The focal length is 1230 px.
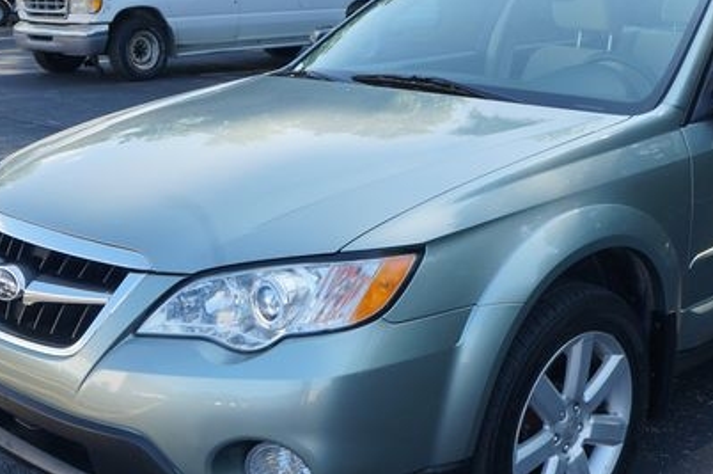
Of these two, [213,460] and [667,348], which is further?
[667,348]

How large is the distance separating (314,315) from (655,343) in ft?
4.36

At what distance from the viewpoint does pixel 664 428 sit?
165 inches

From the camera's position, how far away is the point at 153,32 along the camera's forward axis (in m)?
14.0

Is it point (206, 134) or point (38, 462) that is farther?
point (206, 134)

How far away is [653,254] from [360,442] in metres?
1.17

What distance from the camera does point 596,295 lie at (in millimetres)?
3291

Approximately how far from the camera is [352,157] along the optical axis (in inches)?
130

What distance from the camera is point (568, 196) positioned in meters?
3.26

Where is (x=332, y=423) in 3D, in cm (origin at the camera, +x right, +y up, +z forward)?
(-5, -41, 277)

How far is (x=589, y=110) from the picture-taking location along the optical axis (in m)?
3.71

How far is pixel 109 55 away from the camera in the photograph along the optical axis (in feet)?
44.7

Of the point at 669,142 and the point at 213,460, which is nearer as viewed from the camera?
the point at 213,460

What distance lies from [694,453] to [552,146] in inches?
50.5

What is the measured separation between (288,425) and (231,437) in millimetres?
135

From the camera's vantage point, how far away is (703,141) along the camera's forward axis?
3734mm

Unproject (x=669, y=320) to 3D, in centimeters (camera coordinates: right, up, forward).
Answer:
(94, -25, 365)

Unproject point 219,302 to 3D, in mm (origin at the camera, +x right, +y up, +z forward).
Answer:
(-312, -150, 2869)

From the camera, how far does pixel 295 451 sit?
9.13 ft

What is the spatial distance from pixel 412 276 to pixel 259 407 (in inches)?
18.0

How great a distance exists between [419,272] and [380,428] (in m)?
0.37
